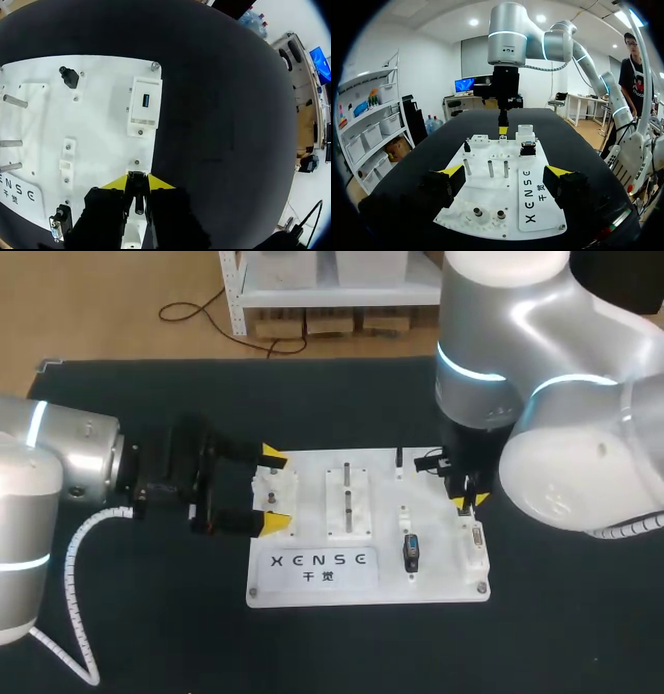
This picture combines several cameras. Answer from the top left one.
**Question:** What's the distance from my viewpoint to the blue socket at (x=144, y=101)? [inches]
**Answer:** About 4.9 in

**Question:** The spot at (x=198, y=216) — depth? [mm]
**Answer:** About 155 mm

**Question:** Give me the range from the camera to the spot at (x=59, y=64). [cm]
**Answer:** About 12.1 cm

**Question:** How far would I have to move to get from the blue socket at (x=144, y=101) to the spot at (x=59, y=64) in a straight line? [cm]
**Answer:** About 12.7 cm

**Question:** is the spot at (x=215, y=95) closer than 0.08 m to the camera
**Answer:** No

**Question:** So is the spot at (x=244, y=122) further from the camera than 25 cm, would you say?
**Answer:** No

